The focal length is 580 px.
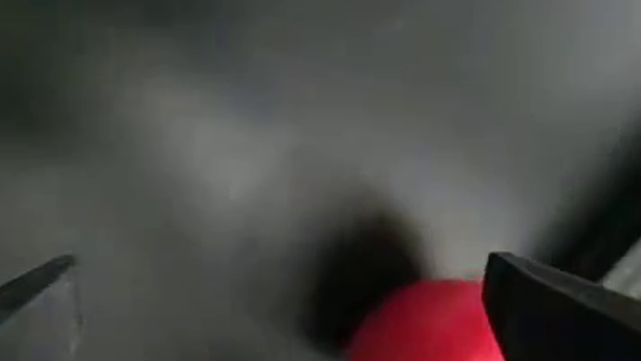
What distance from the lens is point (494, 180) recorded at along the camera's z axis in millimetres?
203

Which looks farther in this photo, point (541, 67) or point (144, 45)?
point (541, 67)

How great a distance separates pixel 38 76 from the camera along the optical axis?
13.0cm

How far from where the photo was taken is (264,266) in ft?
0.583

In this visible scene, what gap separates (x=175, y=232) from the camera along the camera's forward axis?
0.161 metres

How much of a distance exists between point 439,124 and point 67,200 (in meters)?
0.111

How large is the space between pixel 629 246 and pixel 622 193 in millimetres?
20

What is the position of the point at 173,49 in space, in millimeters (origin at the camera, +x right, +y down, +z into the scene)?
(-37, -33, 142)

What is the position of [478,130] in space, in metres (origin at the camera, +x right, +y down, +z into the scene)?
(0.049, -0.016, 0.192)

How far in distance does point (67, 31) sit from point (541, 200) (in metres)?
0.165

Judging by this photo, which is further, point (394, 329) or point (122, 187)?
point (394, 329)

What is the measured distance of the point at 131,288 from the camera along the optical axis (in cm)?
16.1

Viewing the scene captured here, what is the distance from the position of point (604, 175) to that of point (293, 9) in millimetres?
137

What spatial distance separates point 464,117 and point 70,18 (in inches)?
4.67

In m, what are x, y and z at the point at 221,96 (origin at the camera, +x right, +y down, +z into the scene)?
(-0.026, -0.022, 0.151)

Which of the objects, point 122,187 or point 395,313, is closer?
point 122,187

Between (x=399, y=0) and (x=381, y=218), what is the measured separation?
6.6cm

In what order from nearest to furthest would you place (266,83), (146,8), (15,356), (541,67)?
1. (15,356)
2. (146,8)
3. (266,83)
4. (541,67)

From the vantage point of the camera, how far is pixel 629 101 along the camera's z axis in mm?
215

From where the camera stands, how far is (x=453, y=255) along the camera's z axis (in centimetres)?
20.8

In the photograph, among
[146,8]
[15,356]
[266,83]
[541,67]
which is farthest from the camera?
[541,67]

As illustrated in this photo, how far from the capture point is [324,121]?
167 millimetres

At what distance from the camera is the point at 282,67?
15.6 cm
